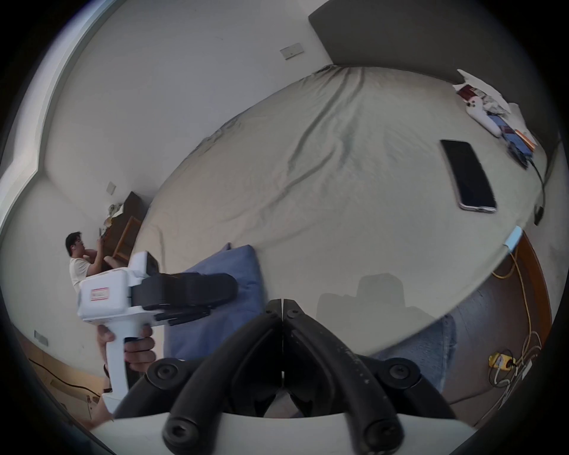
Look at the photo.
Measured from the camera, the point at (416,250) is 16 centimetres away.
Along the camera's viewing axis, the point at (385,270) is 17 centimetres out.
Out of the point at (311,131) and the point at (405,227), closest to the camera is the point at (405,227).
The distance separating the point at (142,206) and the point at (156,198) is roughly 46 centimetres.
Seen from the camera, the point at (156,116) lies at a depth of 90 centimetres.
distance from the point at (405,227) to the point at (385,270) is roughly 6 centimetres
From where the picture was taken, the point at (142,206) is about 141 centimetres away.
